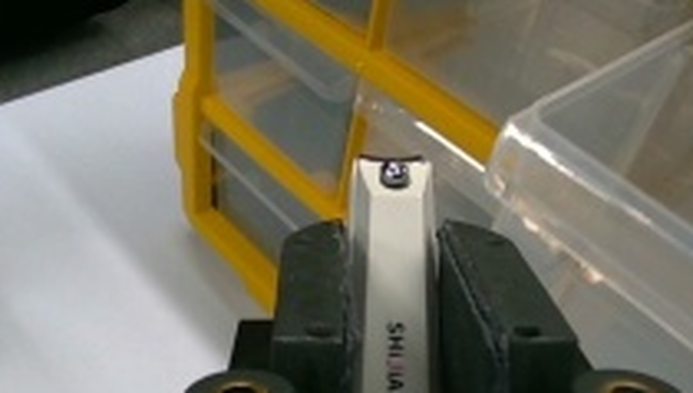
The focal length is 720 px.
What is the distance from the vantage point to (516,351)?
70mm

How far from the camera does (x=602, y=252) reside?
0.139 m

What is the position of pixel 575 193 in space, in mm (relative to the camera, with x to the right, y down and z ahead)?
(44, 0, 140)

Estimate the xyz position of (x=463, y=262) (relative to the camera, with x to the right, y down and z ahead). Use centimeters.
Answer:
(1.4, 0.8, 8.6)

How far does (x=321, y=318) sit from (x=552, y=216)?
0.270 feet

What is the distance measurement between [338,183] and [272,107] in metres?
0.058

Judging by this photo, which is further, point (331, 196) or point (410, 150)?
point (331, 196)

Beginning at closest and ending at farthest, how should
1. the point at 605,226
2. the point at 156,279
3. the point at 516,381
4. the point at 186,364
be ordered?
the point at 516,381 → the point at 605,226 → the point at 186,364 → the point at 156,279

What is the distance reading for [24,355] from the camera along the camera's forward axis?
0.423 metres

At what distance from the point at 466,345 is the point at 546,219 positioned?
7.4cm

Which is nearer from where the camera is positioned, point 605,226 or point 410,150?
point 605,226

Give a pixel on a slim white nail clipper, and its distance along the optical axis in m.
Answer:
(391, 351), 0.082 m

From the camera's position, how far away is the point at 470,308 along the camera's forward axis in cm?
7.8

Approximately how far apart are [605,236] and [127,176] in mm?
466

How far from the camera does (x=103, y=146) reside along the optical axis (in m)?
0.570

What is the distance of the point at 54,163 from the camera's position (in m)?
0.548

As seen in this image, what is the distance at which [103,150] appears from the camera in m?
0.566

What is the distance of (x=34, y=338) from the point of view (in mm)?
432
